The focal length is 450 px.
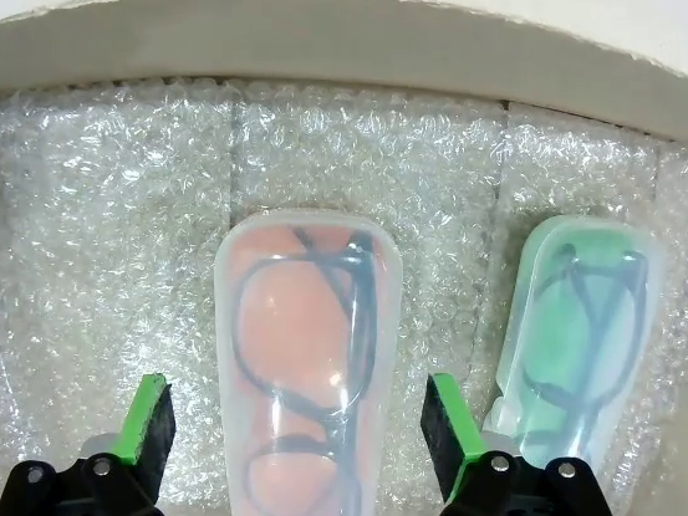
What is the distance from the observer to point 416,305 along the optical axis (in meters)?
0.173

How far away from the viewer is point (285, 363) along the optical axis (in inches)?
6.40

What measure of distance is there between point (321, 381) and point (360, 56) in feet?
0.376

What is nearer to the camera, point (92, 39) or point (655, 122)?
point (92, 39)

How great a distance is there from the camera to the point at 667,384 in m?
0.187

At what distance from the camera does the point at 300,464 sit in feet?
0.579

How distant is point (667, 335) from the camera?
0.182 meters

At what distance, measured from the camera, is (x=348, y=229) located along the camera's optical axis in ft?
0.506

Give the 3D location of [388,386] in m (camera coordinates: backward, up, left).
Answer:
(-0.180, -0.052, -0.018)

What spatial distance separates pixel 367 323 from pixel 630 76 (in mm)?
119

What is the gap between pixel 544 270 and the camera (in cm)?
15.6

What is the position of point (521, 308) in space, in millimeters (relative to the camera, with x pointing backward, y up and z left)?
(-160, -19, -67)

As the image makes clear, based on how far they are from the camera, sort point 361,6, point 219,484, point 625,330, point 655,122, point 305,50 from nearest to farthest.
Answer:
point 361,6 < point 305,50 < point 655,122 < point 625,330 < point 219,484

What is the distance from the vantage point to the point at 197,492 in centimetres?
18.9

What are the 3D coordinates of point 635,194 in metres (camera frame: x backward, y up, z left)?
(-0.167, 0.028, -0.126)

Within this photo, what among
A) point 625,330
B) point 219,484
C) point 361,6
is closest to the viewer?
point 361,6

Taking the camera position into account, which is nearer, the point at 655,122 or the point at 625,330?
the point at 655,122

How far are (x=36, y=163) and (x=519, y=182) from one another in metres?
0.185

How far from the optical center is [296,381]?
0.165 metres

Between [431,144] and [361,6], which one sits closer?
[361,6]

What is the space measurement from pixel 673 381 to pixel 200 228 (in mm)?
237

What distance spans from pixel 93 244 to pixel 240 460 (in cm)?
10.8

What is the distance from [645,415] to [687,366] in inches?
1.40
